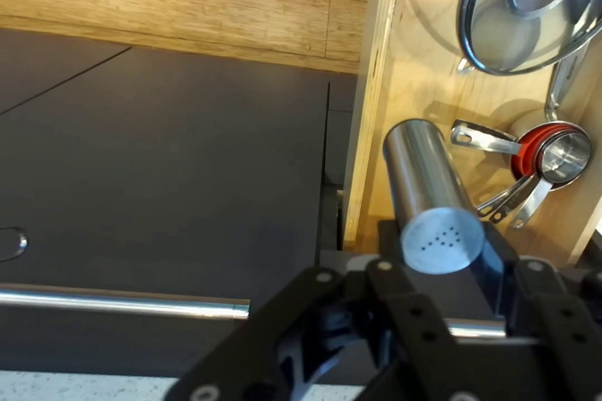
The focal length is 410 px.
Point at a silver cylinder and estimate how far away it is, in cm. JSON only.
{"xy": [423, 172], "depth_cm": 17.1}
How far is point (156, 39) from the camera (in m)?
0.958
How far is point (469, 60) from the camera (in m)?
0.367
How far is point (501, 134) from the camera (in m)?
0.421
